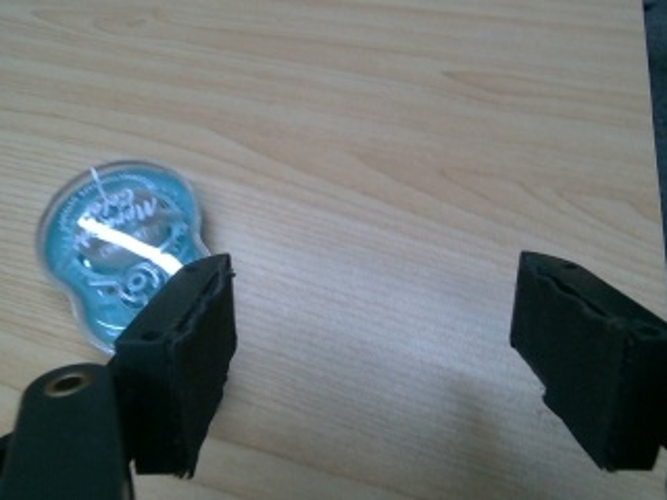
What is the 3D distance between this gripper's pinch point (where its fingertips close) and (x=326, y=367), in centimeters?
3.4

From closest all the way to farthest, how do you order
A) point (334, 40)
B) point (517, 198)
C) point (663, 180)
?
point (517, 198) < point (334, 40) < point (663, 180)

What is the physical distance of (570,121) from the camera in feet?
0.570

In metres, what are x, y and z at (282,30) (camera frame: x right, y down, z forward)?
(-0.024, -0.105, 0.215)

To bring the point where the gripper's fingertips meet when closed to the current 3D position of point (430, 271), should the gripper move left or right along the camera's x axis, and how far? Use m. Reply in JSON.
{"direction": "right", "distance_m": 0.021}

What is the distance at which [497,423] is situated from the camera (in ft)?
0.391

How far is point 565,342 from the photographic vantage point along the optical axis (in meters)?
0.077

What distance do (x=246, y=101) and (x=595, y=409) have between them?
16.8 centimetres

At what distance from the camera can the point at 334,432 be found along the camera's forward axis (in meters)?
0.121

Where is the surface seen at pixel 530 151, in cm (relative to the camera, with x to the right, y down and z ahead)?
(7.3, -3.7, 16.7)

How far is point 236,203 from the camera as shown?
0.532ft

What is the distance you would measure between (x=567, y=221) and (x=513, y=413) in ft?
0.222

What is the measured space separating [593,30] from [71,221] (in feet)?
0.746

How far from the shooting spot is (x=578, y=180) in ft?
0.520

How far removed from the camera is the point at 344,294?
0.141 m

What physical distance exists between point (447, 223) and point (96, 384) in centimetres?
11.8

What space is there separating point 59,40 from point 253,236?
0.532 ft

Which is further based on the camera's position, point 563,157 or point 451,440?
point 563,157

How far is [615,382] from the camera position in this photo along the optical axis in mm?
66

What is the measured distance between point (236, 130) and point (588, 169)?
0.133m

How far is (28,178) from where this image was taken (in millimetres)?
175

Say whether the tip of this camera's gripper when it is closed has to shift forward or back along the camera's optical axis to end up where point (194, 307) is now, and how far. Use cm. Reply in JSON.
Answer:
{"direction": "back", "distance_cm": 3.8}

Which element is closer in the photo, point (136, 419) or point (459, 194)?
point (136, 419)

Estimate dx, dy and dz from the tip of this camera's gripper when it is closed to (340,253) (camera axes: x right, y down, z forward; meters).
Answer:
(-0.007, -0.005, 0.037)

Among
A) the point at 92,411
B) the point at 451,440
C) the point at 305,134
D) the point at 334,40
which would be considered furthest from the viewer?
the point at 334,40

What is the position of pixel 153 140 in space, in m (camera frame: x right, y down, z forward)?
(-0.072, -0.044, 0.181)

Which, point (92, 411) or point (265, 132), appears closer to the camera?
point (92, 411)
